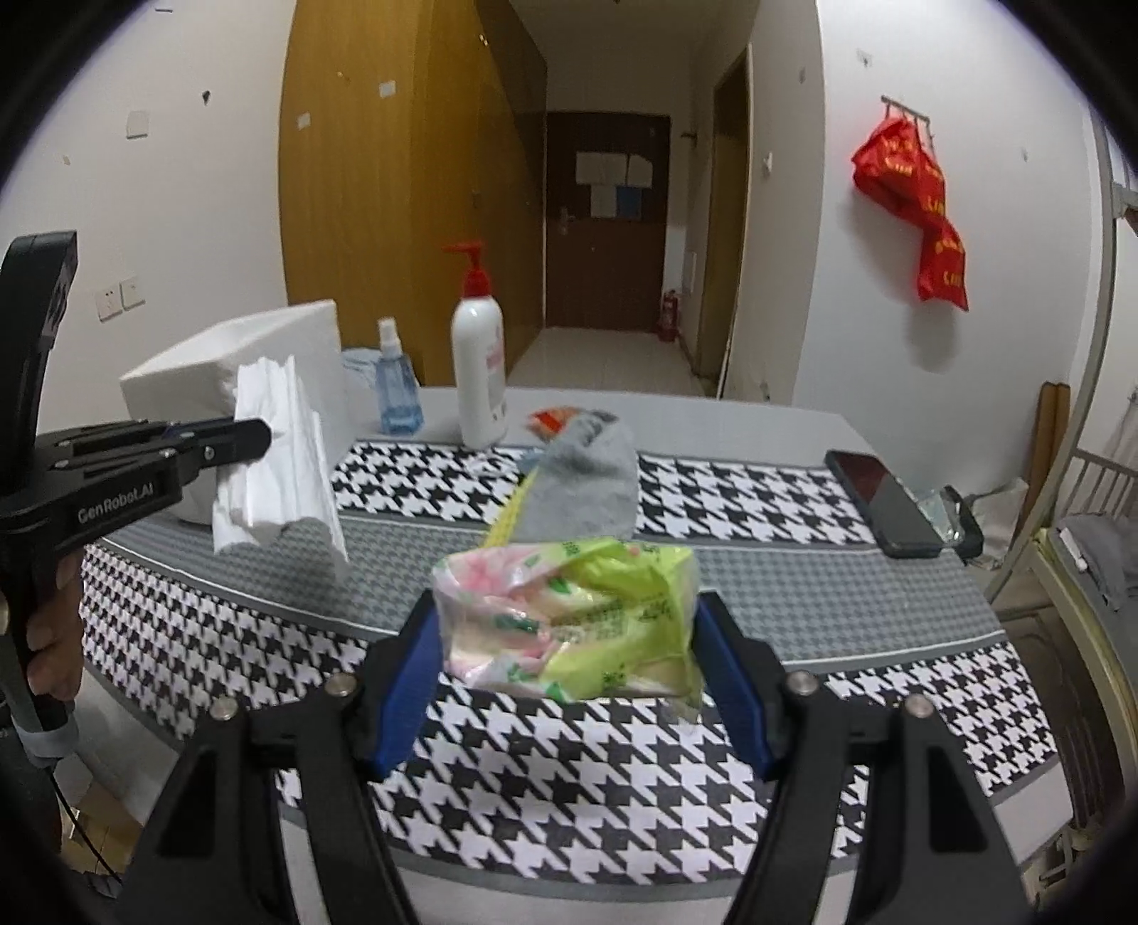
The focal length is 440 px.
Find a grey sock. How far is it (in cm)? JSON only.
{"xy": [582, 492], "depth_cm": 29.8}
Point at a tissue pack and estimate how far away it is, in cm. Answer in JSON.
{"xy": [582, 617], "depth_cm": 10.5}
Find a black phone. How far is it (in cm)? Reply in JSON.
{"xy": [895, 518], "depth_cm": 31.9}
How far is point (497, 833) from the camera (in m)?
0.147
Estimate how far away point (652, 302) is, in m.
3.592
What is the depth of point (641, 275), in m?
3.468
